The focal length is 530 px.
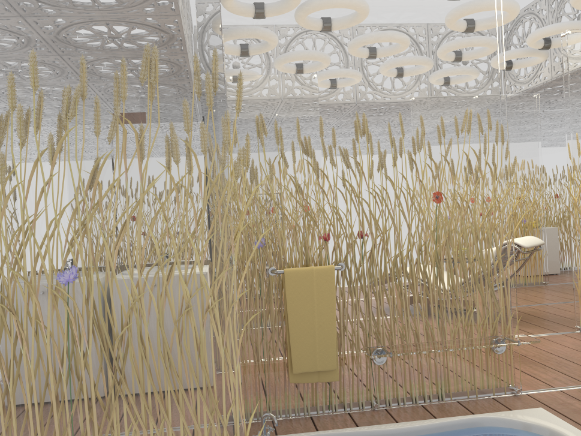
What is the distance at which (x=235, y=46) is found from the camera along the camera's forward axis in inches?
117

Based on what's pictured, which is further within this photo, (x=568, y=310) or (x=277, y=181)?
(x=568, y=310)

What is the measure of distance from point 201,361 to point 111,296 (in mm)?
351

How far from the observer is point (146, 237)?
1677 mm

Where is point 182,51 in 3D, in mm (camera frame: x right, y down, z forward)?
(-344, -530, 1693)

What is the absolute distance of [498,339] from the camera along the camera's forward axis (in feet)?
9.91

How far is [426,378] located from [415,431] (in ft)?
1.25

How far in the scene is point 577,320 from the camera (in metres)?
4.68

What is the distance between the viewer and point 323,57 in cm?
303

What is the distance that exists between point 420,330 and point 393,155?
1030 millimetres

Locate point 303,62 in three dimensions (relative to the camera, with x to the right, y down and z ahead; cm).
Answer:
(7, -88, 301)

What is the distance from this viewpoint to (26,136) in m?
1.63

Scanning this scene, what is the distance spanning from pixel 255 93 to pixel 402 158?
0.92m

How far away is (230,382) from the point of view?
1.71 m

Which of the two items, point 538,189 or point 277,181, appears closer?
point 277,181

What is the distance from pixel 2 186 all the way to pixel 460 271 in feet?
8.05

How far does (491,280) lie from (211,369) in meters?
2.06

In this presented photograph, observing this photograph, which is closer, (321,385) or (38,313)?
(38,313)

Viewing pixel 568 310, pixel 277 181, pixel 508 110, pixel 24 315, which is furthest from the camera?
pixel 508 110

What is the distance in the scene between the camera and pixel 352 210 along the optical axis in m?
3.05

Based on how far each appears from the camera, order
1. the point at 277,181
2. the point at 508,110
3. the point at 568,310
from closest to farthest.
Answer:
the point at 277,181 → the point at 568,310 → the point at 508,110

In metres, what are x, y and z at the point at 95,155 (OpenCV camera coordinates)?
(-0.61, -0.19, 1.66)

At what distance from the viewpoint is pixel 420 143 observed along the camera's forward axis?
311 cm
